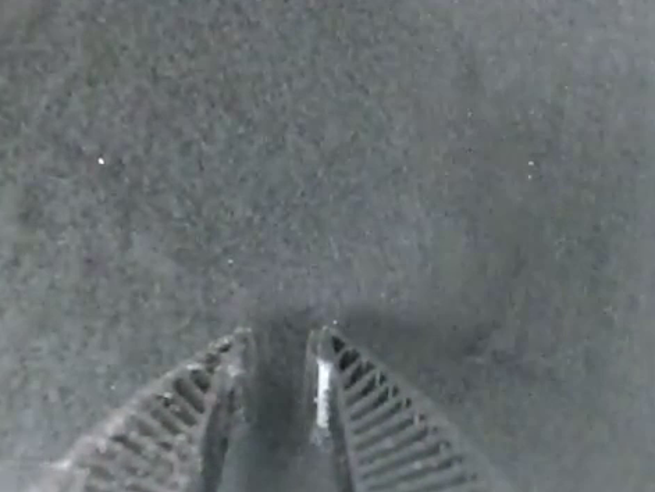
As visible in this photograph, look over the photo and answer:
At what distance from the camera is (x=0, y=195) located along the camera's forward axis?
12.9 cm

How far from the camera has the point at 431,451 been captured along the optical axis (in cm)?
9.6

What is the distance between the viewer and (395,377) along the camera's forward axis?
0.367ft

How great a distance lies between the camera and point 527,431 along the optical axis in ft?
0.509

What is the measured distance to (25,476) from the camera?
0.125 meters

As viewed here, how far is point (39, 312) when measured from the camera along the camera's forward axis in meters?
0.129

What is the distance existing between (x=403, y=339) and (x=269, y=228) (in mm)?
41

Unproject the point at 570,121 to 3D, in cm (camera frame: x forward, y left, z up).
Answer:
(16.4, -6.1, 3.1)

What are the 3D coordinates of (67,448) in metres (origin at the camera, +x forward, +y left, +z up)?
(0.128, 0.054, -0.042)

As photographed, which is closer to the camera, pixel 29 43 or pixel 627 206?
pixel 29 43

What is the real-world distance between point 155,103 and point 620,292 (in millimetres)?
123

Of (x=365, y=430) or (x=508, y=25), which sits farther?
(x=508, y=25)

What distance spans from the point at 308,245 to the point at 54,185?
0.184 ft

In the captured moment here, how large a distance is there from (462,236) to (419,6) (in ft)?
0.186

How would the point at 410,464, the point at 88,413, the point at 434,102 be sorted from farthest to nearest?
the point at 434,102
the point at 88,413
the point at 410,464

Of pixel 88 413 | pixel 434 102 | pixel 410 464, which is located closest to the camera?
pixel 410 464

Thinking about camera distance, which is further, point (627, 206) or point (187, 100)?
point (627, 206)

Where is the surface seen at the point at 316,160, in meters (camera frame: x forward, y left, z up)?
(0.146, 0.003, 0.020)

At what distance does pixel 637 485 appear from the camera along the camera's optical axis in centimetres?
16.2

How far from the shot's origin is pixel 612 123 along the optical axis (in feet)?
0.549

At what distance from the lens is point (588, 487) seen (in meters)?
0.158

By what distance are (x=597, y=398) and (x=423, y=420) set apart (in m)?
0.079
